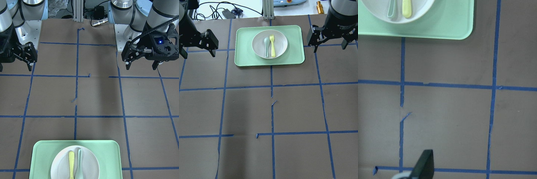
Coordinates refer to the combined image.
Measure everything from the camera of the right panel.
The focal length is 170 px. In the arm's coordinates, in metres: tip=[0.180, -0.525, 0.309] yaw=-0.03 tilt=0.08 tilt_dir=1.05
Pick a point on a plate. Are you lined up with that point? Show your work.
Plate: pixel (421, 7)
Going straight down, the gripper lands at: (473, 107)
Error right in the image ≈ -0.128 m
Error up in the image ≈ 0.259 m
Image right, in the arm's axes = (cos(yaw), sin(yaw)) = (cos(-0.03), sin(-0.03)) = (1.000, -0.030)
Image up, in the arm's axes = (-sin(yaw), cos(yaw)) = (0.030, 1.000)
Move = error right * image right + error up * image up = -0.128 * (1.000, -0.030) + 0.259 * (0.030, 1.000) = (-0.120, 0.263) m
Target = tip + move = (0.180, -0.525) + (-0.120, 0.263) = (0.060, -0.262) m
Distance to move = sqrt((-0.120)^2 + 0.263^2) = 0.289 m
Lined up (within 0.02 m)? 0.289 >= 0.02, so no
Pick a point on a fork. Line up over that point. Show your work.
Fork: pixel (407, 9)
Going straight down, the gripper lands at: (473, 107)
Error right in the image ≈ -0.162 m
Error up in the image ≈ 0.252 m
Image right, in the arm's axes = (cos(yaw), sin(yaw)) = (cos(-0.03), sin(-0.03)) = (1.000, -0.030)
Image up, in the arm's axes = (-sin(yaw), cos(yaw)) = (0.030, 1.000)
Move = error right * image right + error up * image up = -0.162 * (1.000, -0.030) + 0.252 * (0.030, 1.000) = (-0.154, 0.257) m
Target = tip + move = (0.180, -0.525) + (-0.154, 0.257) = (0.026, -0.268) m
Distance to move = sqrt((-0.154)^2 + 0.257^2) = 0.300 m
Lined up to begin with (within 0.02 m)? 0.300 >= 0.02, so no
